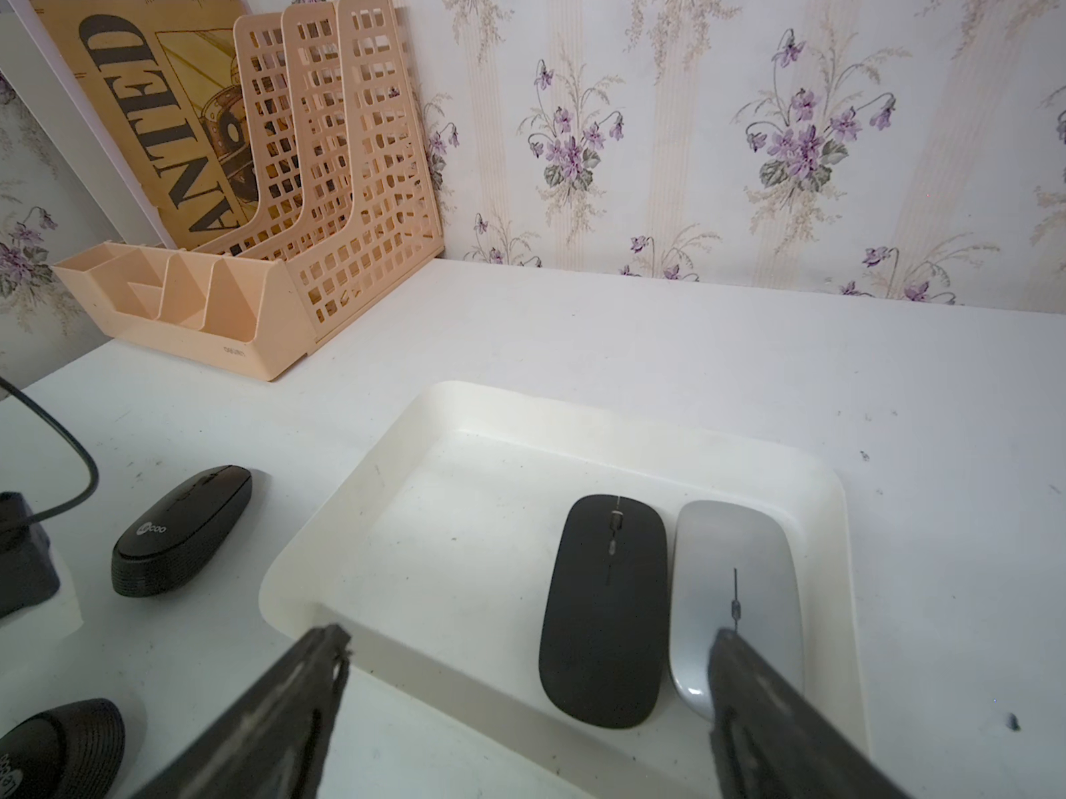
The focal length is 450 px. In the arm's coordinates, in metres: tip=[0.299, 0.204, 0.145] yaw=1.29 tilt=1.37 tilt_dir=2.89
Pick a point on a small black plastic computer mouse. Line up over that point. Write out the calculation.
Small black plastic computer mouse: pixel (56, 758)
Going straight down, the gripper lands: below the picture
Offset right in the picture ≈ -0.220 m
Offset up in the picture ≈ 0.018 m
Picture right, in the arm's axes = (cos(yaw), sin(yaw)) = (cos(1.29), sin(1.29)) = (0.277, 0.961)
Picture up, in the arm's axes = (-sin(yaw), cos(yaw)) = (-0.961, 0.277)
Move = offset right · picture right + offset up · picture up = -0.220 · (0.277, 0.961) + 0.018 · (-0.961, 0.277) = (-0.078, -0.206) m
Goal = tip + move = (0.299, 0.204) + (-0.078, -0.206) = (0.221, -0.002) m
Distance to move = √((-0.078)² + (-0.206)²) = 0.220 m
Lined up already (within 0.02 m)? 0.220 ≥ 0.02, so no
